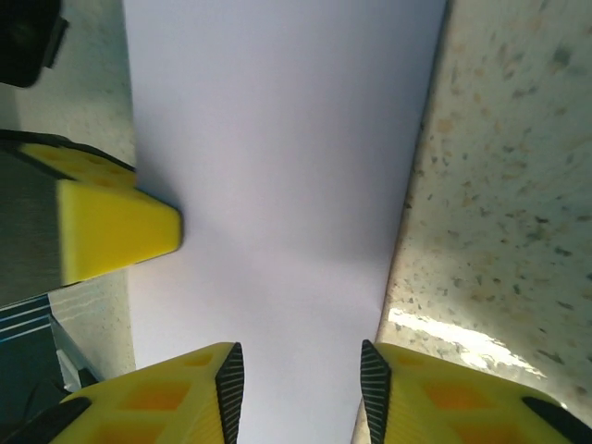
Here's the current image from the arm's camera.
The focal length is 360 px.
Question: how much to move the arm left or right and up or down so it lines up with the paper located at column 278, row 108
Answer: Left 0.8 cm, up 5.4 cm.

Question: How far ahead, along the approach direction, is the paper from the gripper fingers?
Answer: 5.6 cm.

